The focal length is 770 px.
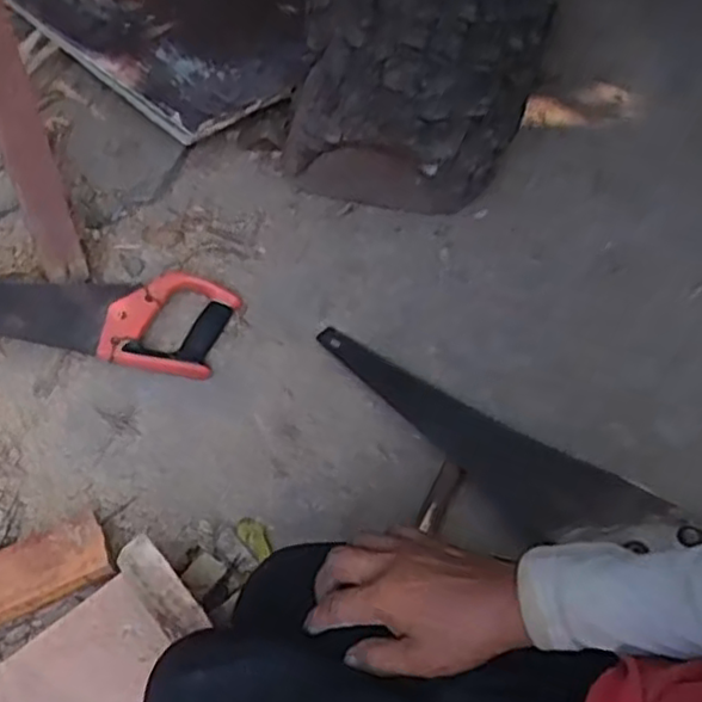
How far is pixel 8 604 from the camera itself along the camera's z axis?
0.699 m

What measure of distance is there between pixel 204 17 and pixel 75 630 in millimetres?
885

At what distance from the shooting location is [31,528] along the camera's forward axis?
2.559 feet

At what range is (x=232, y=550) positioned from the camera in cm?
76.9

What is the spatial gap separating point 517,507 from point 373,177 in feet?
1.415

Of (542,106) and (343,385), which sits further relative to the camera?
(542,106)

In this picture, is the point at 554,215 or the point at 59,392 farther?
the point at 554,215

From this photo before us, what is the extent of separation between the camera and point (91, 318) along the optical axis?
871mm

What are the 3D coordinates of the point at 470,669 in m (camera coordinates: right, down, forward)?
(0.075, 0.202, 0.496)

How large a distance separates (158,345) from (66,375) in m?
0.117

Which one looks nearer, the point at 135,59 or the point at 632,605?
the point at 632,605

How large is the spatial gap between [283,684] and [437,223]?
0.657 meters

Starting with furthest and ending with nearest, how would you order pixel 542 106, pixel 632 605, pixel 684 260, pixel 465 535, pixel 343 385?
pixel 542 106 > pixel 684 260 > pixel 343 385 > pixel 465 535 > pixel 632 605

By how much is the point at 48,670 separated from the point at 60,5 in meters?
0.959

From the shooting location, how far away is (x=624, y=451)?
0.837 metres

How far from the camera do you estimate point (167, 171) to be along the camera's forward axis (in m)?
1.044

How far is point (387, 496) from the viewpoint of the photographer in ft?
2.711

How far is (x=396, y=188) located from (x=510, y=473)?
38.4 cm

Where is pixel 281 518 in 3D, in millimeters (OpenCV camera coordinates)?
(-75, 176, 800)

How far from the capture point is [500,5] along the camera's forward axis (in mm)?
796

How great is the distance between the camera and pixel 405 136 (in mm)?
887

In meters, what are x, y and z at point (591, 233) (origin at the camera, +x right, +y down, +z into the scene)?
(0.296, -0.146, 1.012)

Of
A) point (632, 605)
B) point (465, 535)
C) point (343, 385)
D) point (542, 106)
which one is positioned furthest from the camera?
point (542, 106)
